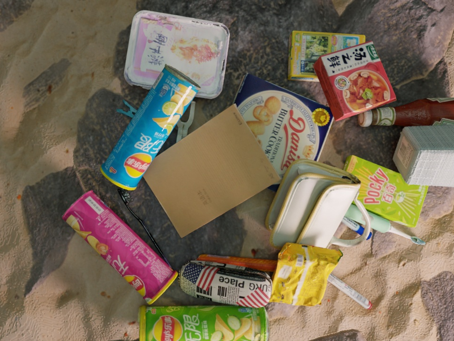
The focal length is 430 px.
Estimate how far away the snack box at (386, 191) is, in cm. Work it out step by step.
Opposite edges: (343, 168), (424, 201)
Physical size across the line of sight ≈ 16.1 cm
Apparent size = √((424 − 343)² + (201 − 168)²) = 87 px
Distance from the camera = focal length × physical size ÷ apparent size = 430 × 16.1 ÷ 87 = 79.6 cm
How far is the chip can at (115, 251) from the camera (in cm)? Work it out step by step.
Opposite edges: (74, 201), (165, 291)
Physical size across the line of sight ≈ 21.8 cm
Apparent size = √((165 − 74)² + (291 − 201)²) = 128 px
Distance from the camera = focal length × physical size ÷ apparent size = 430 × 21.8 ÷ 128 = 73.2 cm
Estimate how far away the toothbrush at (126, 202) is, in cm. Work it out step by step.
Opposite edges: (124, 189), (168, 265)
Physical size across the line of sight ≈ 15.8 cm
Apparent size = √((168 − 124)² + (265 − 189)²) = 88 px
Distance from the camera = focal length × physical size ÷ apparent size = 430 × 15.8 ÷ 88 = 77.2 cm
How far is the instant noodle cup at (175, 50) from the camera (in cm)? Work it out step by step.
Opposite edges: (127, 46), (226, 62)
Physical size across the line of sight ≈ 18.0 cm
Apparent size = √((226 − 127)² + (62 − 46)²) = 100 px
Distance from the camera = focal length × physical size ÷ apparent size = 430 × 18.0 ÷ 100 = 77.4 cm
